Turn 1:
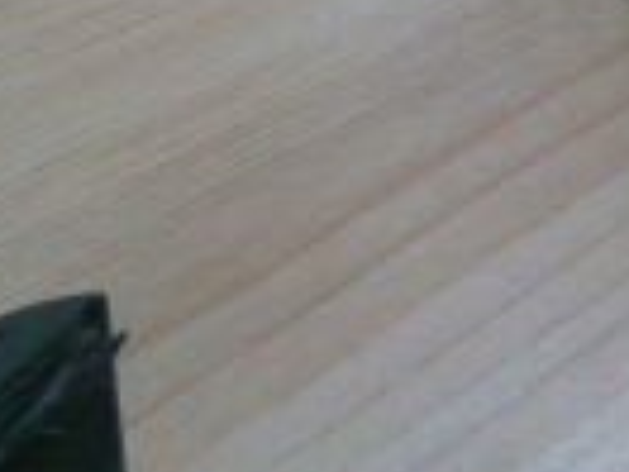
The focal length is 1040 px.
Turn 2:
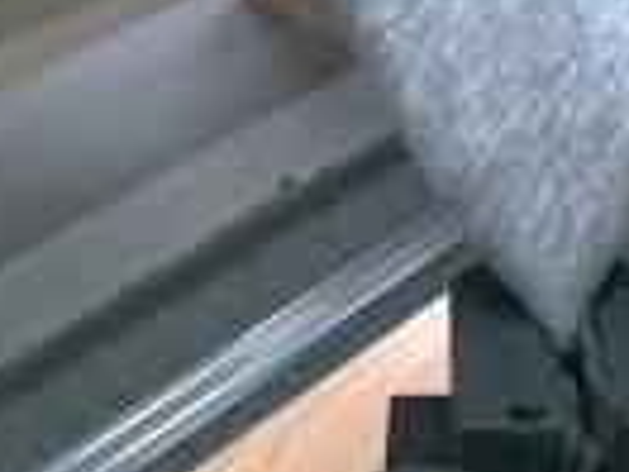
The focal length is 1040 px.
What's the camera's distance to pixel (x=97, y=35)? 141.5 cm
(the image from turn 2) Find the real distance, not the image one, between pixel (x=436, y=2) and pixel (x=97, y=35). 136.8 cm
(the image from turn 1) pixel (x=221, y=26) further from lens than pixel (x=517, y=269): yep
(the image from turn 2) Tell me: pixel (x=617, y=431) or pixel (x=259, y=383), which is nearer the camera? pixel (x=617, y=431)
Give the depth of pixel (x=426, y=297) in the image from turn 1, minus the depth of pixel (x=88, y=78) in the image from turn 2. -181.7 cm
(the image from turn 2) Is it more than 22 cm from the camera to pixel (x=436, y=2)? nope
